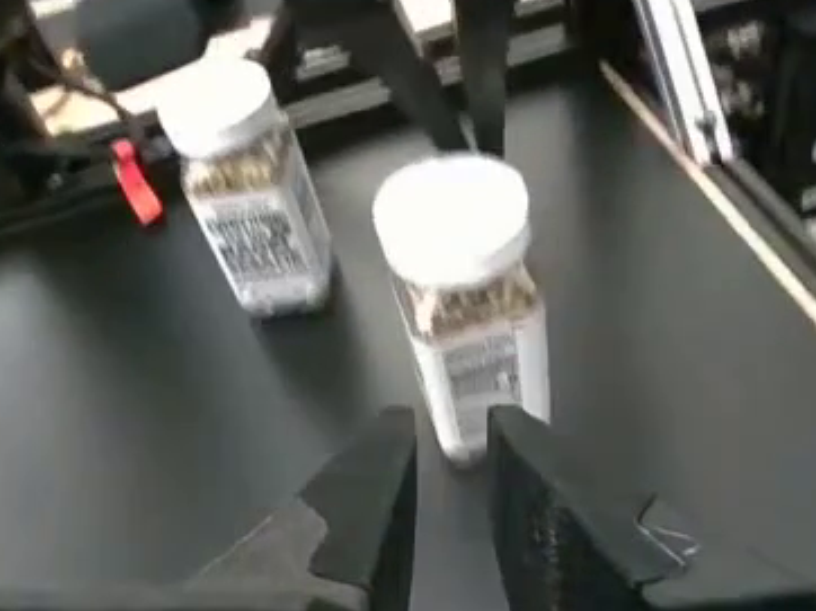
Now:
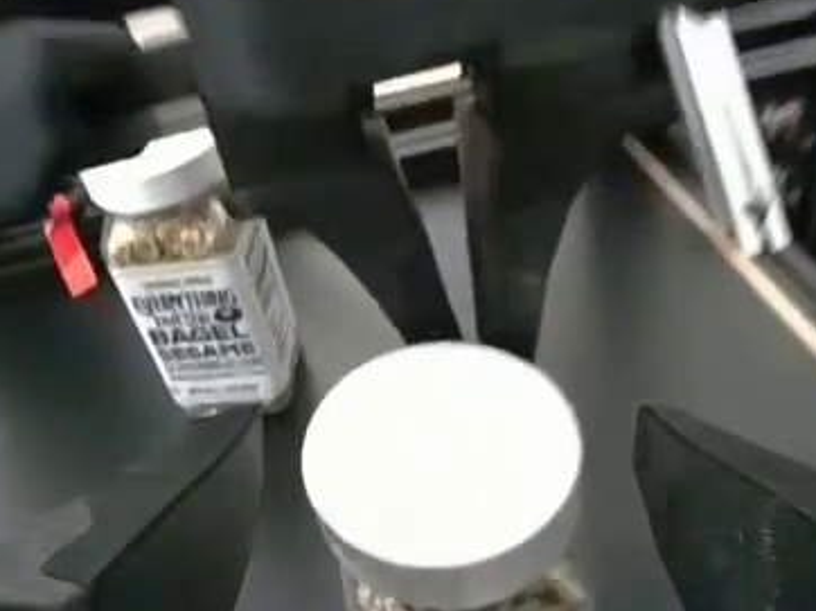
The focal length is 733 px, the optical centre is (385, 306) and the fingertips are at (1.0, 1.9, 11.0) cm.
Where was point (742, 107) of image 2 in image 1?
[695, 38]
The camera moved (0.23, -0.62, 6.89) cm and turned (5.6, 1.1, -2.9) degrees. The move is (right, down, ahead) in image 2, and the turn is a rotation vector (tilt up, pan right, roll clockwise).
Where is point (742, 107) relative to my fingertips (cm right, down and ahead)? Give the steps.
In image 1: (695, 38)
Lens distortion: small
With the camera's turn undone = (695, 38) rotated by (-5.6, -1.1, 2.9) degrees = (681, 133)
Parallax in x = 681 - 742 = -61 px
Pixels from centre = 681 - 385 = 296 px
Depth = (focal length · move right - pixels from centre · move ahead) / parallax = (733 · 0.23 - 296 · 6.89) / (-61) = (168.59 - 2039.44) / (-61) = -1870.85 / (-61) = 30.7 cm
Right of the camera ≈ 15.1 cm
Down from the camera ≈ -8.4 cm
Offset = (right, down, depth) - fingertips = (15.1, -8.4, 30.7) - (1.0, 1.9, 11.0) = (14.1, -10.3, 19.7) cm
Between the fingers? no
